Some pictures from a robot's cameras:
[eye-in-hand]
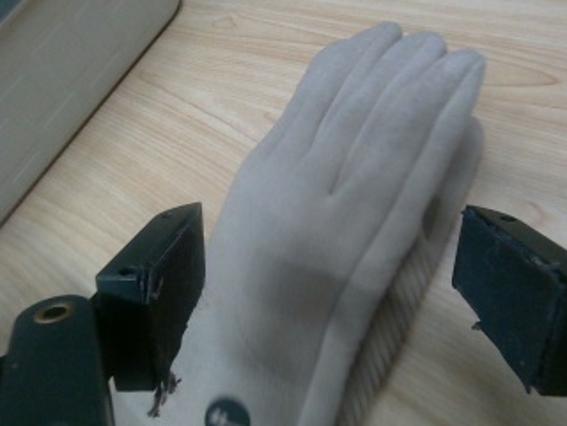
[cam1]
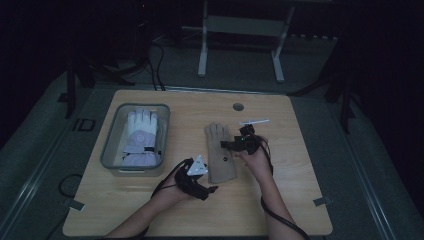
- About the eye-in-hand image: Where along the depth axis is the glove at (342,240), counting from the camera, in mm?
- The camera is 138 millimeters from the glove at (342,240).
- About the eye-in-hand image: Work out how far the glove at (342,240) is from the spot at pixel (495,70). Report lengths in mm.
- roughly 113 millimeters
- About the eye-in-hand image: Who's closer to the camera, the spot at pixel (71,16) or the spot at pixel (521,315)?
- The closer one is the spot at pixel (521,315).
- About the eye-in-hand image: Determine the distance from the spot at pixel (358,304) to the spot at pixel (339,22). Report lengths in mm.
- They're about 177 millimeters apart.
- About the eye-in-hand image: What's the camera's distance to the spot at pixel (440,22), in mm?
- I'd say 197 millimeters.
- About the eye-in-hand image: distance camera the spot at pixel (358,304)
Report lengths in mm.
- Its depth is about 111 millimeters.
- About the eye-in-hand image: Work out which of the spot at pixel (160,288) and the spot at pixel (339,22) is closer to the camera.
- The spot at pixel (160,288).
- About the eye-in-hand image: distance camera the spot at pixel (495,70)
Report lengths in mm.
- Estimated at 174 millimeters.
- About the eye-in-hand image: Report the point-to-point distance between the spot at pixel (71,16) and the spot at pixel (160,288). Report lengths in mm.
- Around 223 millimeters, point to point.
